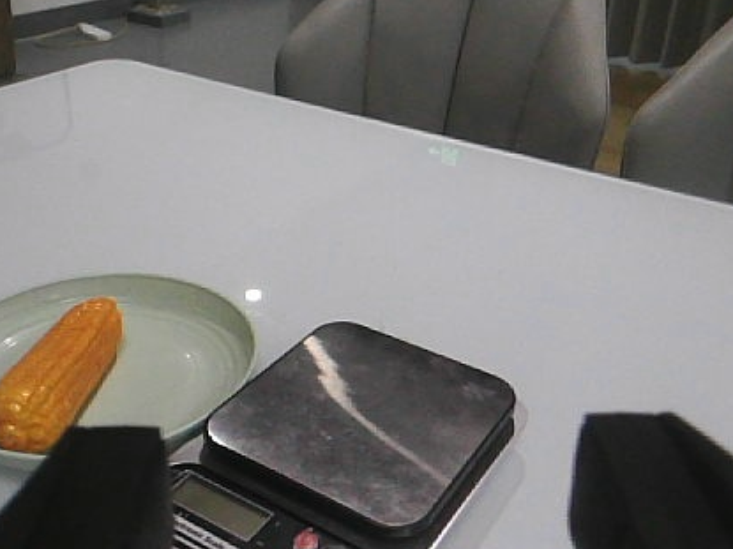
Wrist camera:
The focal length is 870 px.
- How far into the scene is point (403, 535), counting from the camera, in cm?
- The camera sees point (403, 535) at a depth of 41.2 cm.
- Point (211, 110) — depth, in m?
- Along the camera's viewing axis, point (211, 110) is 1.037 m out.
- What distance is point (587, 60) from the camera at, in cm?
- Point (587, 60) sits 110.5 cm from the camera.
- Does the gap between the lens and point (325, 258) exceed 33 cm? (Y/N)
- Y.
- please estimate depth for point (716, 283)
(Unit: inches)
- The camera is separated from point (716, 283) by 28.1 in.
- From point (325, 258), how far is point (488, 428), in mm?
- As the crow flies, point (325, 258) to point (488, 428) is 281 mm.
